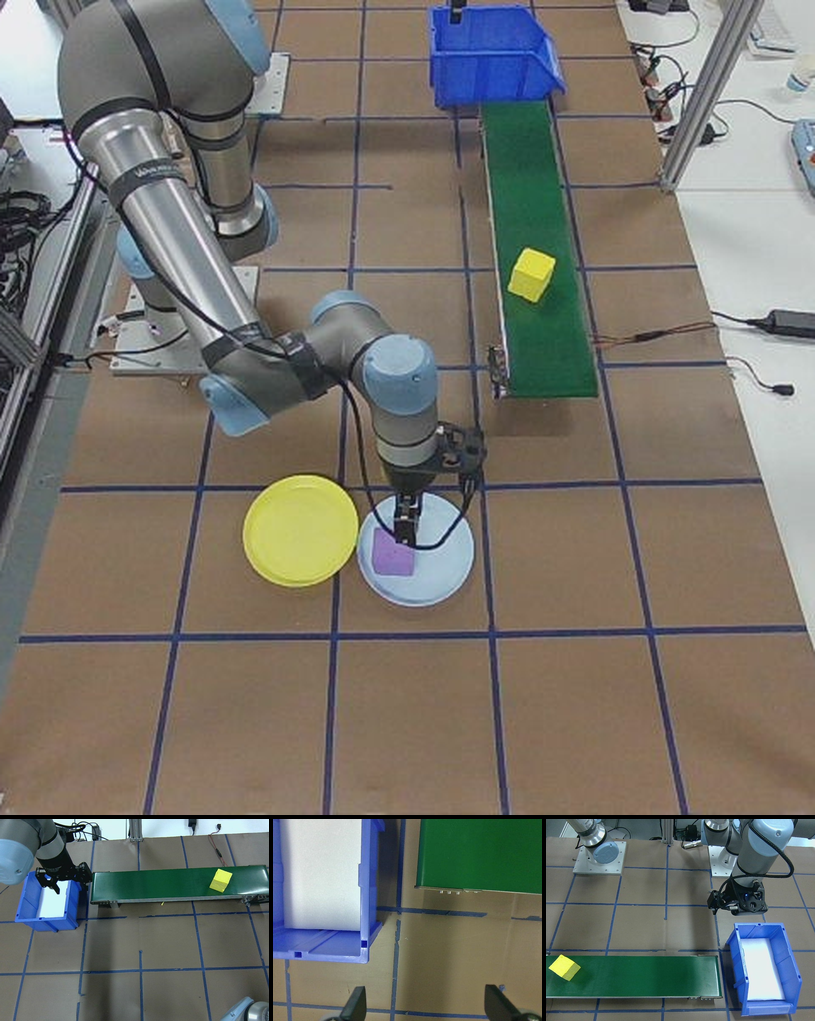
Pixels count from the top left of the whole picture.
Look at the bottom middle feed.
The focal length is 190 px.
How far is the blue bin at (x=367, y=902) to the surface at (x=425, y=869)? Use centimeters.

11.5 centimeters

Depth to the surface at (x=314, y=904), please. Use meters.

0.371 meters

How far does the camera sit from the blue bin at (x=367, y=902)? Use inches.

10.5 inches

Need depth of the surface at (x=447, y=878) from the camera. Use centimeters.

32.0 centimeters

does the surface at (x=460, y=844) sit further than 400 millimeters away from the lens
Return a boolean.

false

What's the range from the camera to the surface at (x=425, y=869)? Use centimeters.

31.8 centimeters

